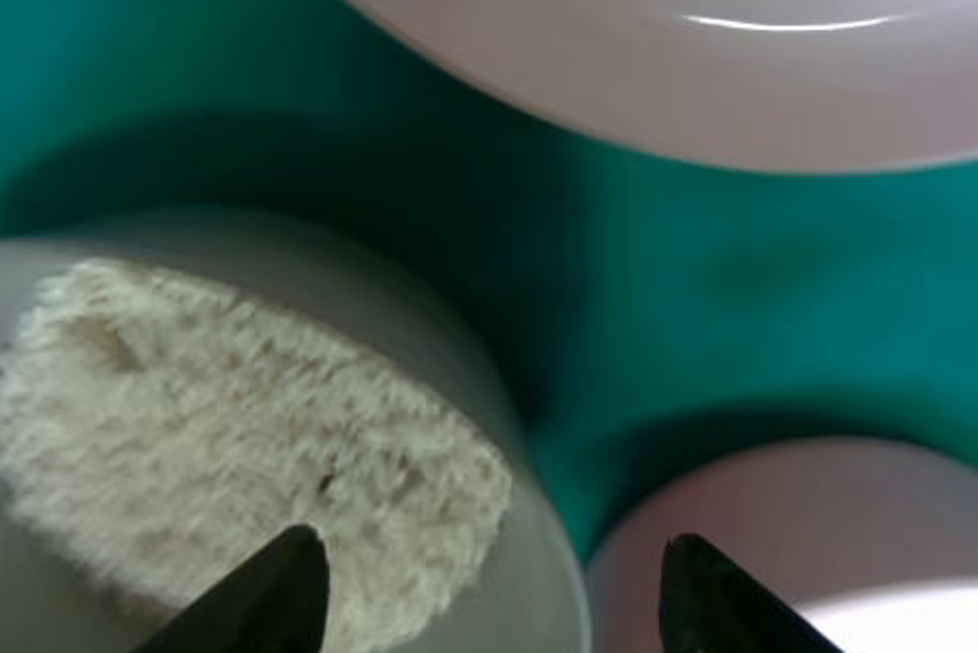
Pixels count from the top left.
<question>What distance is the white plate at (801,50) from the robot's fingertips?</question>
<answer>3.2 in</answer>
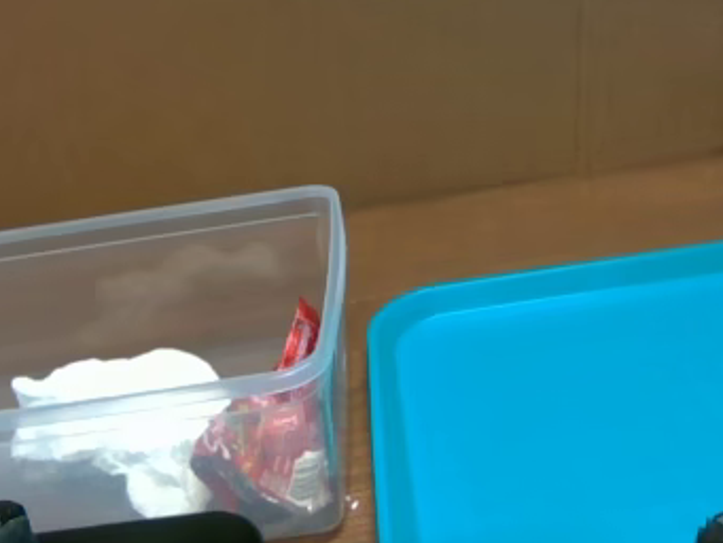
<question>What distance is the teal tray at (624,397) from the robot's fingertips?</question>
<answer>11.3 in</answer>
